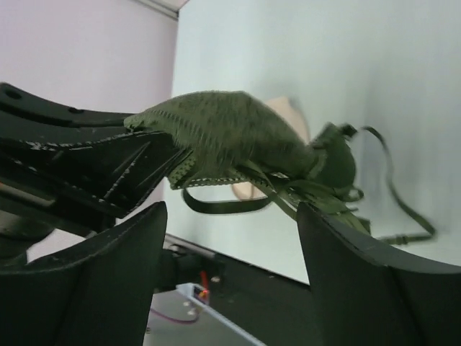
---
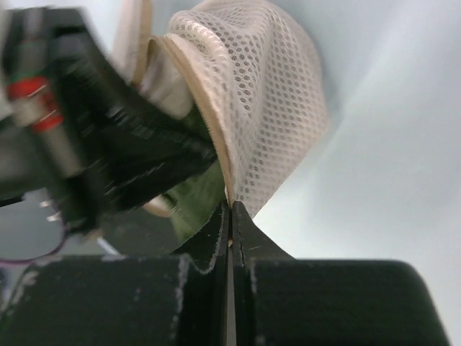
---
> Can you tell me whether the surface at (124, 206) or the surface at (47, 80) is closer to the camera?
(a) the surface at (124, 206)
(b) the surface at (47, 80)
b
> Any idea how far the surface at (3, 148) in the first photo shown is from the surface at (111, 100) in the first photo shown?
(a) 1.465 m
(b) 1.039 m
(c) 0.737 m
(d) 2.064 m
c
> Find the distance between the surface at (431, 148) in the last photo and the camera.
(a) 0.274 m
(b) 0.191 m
b
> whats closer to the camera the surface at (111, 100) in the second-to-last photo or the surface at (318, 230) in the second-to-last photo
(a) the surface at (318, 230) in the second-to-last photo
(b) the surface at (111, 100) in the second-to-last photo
a
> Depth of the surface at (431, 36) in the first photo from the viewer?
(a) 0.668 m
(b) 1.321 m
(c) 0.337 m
c
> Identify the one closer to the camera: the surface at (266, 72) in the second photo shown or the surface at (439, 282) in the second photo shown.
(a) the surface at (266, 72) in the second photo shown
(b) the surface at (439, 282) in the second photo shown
a
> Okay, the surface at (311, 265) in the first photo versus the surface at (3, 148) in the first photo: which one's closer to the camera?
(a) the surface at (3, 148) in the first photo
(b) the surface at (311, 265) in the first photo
b
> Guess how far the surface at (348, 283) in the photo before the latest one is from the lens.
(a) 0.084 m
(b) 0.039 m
a
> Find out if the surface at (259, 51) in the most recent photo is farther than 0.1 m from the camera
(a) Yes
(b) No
a
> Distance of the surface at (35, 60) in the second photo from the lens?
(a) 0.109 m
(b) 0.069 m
a
